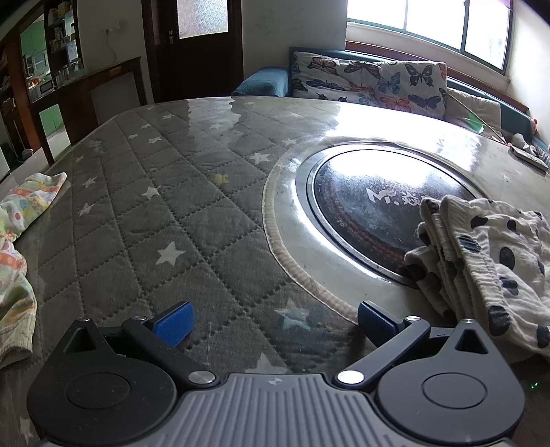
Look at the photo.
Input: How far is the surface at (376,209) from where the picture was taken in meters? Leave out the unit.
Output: 0.244
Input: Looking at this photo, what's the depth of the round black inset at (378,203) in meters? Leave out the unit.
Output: 0.251
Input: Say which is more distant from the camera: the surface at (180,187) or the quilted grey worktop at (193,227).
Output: surface at (180,187)
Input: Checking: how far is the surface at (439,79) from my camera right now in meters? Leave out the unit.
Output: 1.271
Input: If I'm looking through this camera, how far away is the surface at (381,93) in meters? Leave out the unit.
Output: 1.422
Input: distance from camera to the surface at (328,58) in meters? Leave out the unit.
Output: 1.400
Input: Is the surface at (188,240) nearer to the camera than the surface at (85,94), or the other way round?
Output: surface at (188,240)
